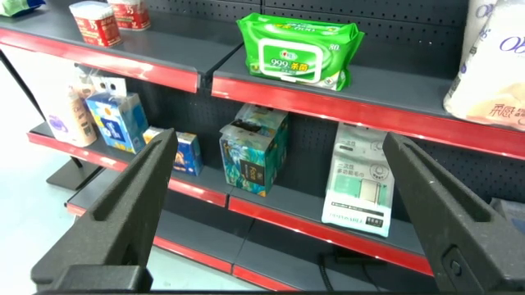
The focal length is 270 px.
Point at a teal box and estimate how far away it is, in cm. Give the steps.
Position in the image: (117, 111)
Edge pixels: (110, 94), (132, 152)
Size in the image = sqrt((132 - 110)^2 + (152 - 94)^2) = 62 px
Physical size ≈ 18.8 cm
Distance = focal length * physical size / size in the image = 270 * 18.8 / 62 = 81.9 cm
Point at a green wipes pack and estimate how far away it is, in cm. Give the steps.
Position in the image: (301, 50)
Edge pixels: (245, 46), (351, 57)
Size in the image = sqrt((351 - 245)^2 + (57 - 46)^2) = 107 px
Physical size ≈ 18.6 cm
Distance = focal length * physical size / size in the image = 270 * 18.6 / 107 = 46.9 cm
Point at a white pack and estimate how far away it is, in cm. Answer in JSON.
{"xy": [486, 95], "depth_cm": 39.0}
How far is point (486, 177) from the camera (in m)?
0.759
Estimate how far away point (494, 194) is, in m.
0.783
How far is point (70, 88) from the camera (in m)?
0.810
